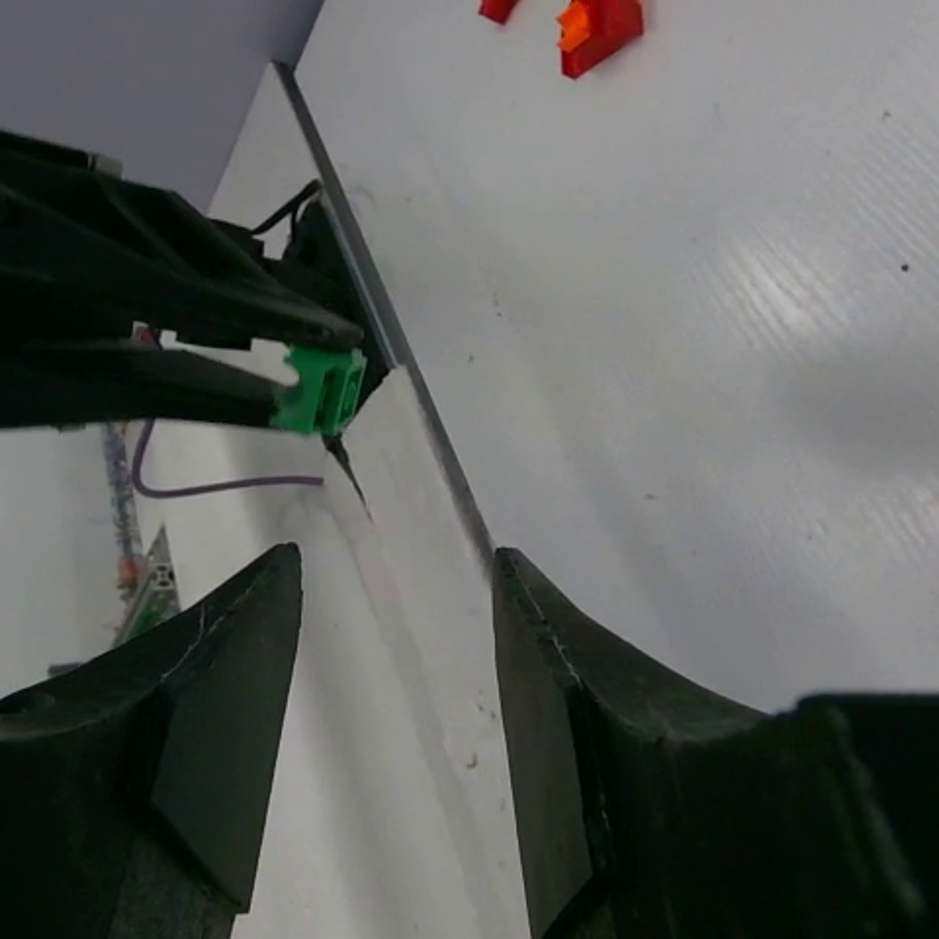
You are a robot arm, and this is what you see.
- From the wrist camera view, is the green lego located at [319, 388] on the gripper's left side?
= Yes
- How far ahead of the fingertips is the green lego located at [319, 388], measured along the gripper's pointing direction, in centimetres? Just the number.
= 4.3
